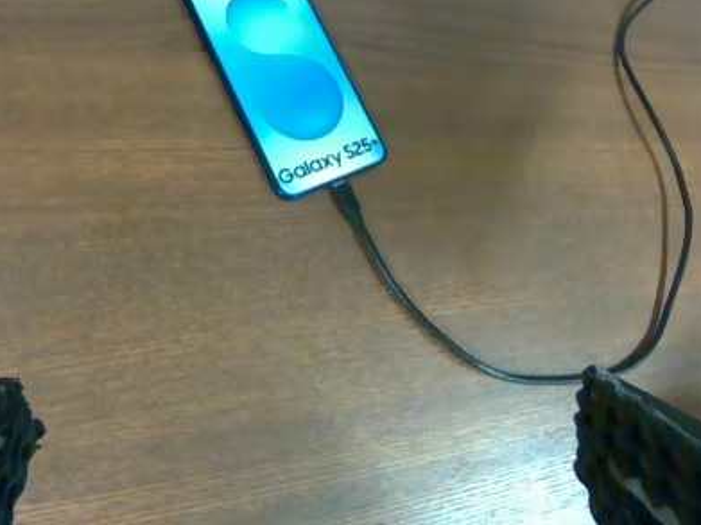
Query: The phone: still ahead of the fingertips after they advance 20 inches in the direction they face? Write 1 for yes and 0 for no.
Result: 0
Query: Is the gripper pointing at the phone tightly enough, meaning within 1.5 inches? Write 1 for yes and 0 for no.
Result: 1
